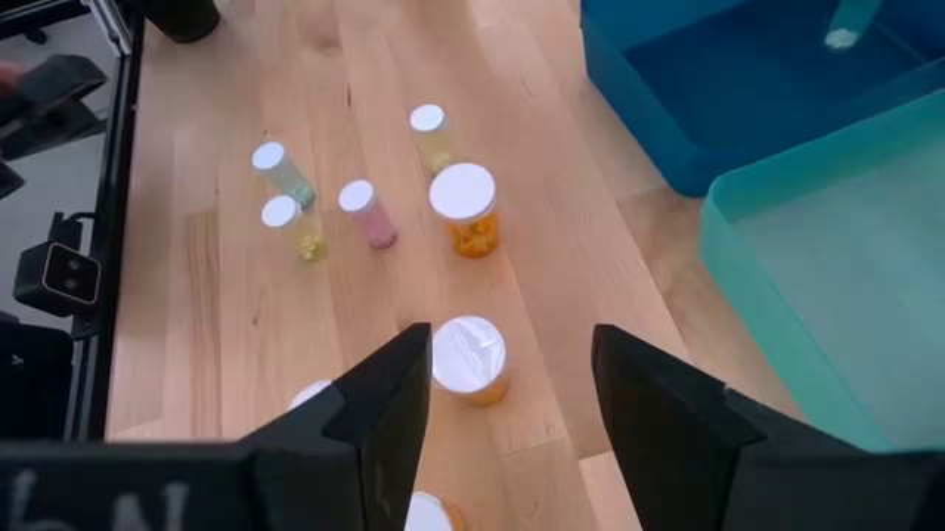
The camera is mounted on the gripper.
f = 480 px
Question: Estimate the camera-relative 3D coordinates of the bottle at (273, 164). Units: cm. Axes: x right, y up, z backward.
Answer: -15.2, 7.8, -36.6

